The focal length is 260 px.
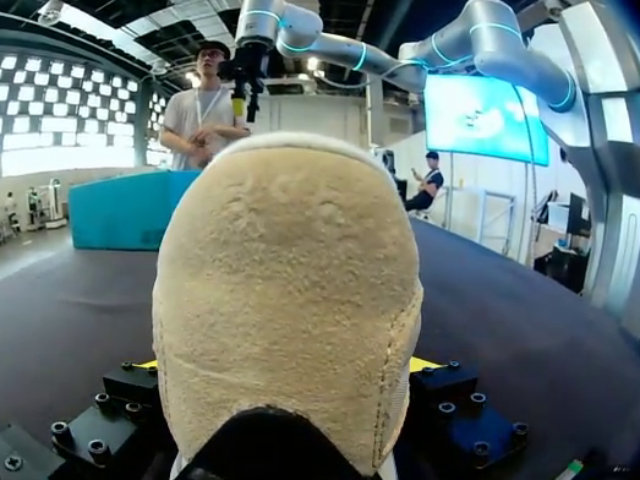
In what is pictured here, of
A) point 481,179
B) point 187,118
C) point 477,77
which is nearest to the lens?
point 187,118

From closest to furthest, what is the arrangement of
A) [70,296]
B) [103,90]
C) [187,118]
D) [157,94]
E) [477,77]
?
[70,296] < [187,118] < [477,77] < [103,90] < [157,94]

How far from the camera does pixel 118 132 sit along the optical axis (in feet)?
15.46

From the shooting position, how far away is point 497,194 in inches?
105.43

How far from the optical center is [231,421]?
0.127 ft

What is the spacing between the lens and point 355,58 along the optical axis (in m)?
0.61

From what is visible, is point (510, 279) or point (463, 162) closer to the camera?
point (510, 279)

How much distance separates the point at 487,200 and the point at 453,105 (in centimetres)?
183.7

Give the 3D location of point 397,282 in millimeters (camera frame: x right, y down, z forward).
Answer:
(16, 9, 53)

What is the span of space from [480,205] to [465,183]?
42.8cm

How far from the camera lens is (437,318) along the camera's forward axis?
8.43 inches

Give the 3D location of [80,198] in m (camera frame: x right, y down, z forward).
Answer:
(-0.487, -0.095, 0.357)

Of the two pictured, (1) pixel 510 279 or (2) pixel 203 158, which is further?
(2) pixel 203 158

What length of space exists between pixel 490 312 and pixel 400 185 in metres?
4.06

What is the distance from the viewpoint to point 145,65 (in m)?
4.16

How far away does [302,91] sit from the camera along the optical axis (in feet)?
18.21

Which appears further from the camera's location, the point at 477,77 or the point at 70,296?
the point at 477,77

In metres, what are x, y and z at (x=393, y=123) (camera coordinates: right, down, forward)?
(1.781, -2.749, 5.514)

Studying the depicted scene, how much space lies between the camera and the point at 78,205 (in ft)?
1.18

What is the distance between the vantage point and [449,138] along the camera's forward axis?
1668 millimetres

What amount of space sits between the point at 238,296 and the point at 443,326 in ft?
0.68

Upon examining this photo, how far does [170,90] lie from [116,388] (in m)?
7.71

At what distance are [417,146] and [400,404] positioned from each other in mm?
5118
